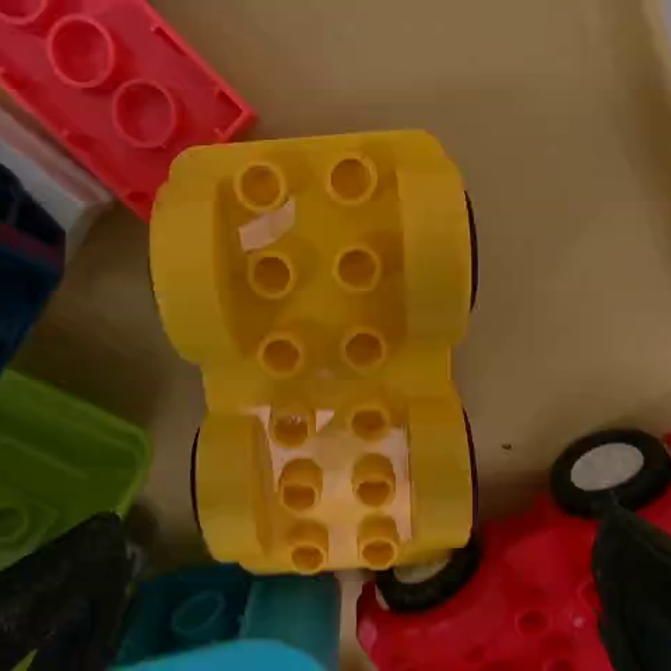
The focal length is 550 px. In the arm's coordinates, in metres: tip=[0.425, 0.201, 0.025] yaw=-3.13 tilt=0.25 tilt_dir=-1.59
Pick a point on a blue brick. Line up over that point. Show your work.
Blue brick: pixel (297, 610)
Spot straight below the gripper: (359, 493)
Offset right in the picture ≈ -0.014 m
Offset up in the picture ≈ -0.035 m
Picture right, in the arm's axes = (cos(yaw), sin(yaw)) = (cos(-3.13), sin(-3.13)) = (-1.000, -0.012)
Picture up, in the arm's axes = (-sin(yaw), cos(yaw)) = (0.012, -1.000)
Move = offset right × picture right + offset up × picture up = -0.014 × (-1.000, -0.012) + (-0.035) × (0.012, -1.000) = (0.014, 0.035) m
Target = tip + move = (0.425, 0.201) + (0.014, 0.035) = (0.439, 0.236) m
Distance to move = √(0.014² + 0.035²) = 0.038 m
Already lined up (within 0.02 m)? 0.038 ≥ 0.02, so no
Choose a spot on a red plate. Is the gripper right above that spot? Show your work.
Red plate: pixel (78, 70)
Spot straight below the gripper: (359, 493)
Offset right in the picture ≈ -0.053 m
Offset up in the picture ≈ 0.083 m
Picture right, in the arm's axes = (cos(yaw), sin(yaw)) = (cos(-3.13), sin(-3.13)) = (-1.000, -0.012)
Picture up, in the arm's axes = (-sin(yaw), cos(yaw)) = (0.012, -1.000)
Move = offset right × picture right + offset up × picture up = -0.053 × (-1.000, -0.012) + 0.083 × (0.012, -1.000) = (0.054, -0.082) m
Target = tip + move = (0.425, 0.201) + (0.054, -0.082) = (0.479, 0.119) m
Distance to move = √(0.054² + (-0.082)²) = 0.098 m
Lined up (within 0.02 m)? 0.098 ≥ 0.02, so no
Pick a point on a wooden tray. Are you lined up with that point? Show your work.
Wooden tray: pixel (568, 210)
Spot straight below the gripper: (359, 493)
Offset right in the picture ≈ 0.049 m
Offset up in the picture ≈ 0.056 m
Picture right, in the arm's axes = (cos(yaw), sin(yaw)) = (cos(-3.13), sin(-3.13)) = (-1.000, -0.012)
Picture up, in the arm's axes = (-sin(yaw), cos(yaw)) = (0.012, -1.000)
Move = offset right × picture right + offset up × picture up = 0.049 × (-1.000, -0.012) + 0.056 × (0.012, -1.000) = (-0.048, -0.057) m
Target = tip + move = (0.425, 0.201) + (-0.048, -0.057) = (0.377, 0.144) m
Distance to move = √((-0.048)² + (-0.057)²) = 0.075 m
Lined up (within 0.02 m)? 0.075 ≥ 0.02, so no
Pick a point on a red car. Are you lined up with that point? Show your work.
Red car: pixel (527, 610)
Spot straight below the gripper: (359, 493)
Offset right in the picture ≈ 0.039 m
Offset up in the picture ≈ -0.031 m
Picture right, in the arm's axes = (cos(yaw), sin(yaw)) = (cos(-3.13), sin(-3.13)) = (-1.000, -0.012)
Picture up, in the arm's axes = (-sin(yaw), cos(yaw)) = (0.012, -1.000)
Move = offset right × picture right + offset up × picture up = 0.039 × (-1.000, -0.012) + (-0.031) × (0.012, -1.000) = (-0.039, 0.031) m
Target = tip + move = (0.425, 0.201) + (-0.039, 0.031) = (0.386, 0.232) m
Distance to move = √((-0.039)² + 0.031²) = 0.050 m
Lined up (within 0.02 m)? 0.050 ≥ 0.02, so no
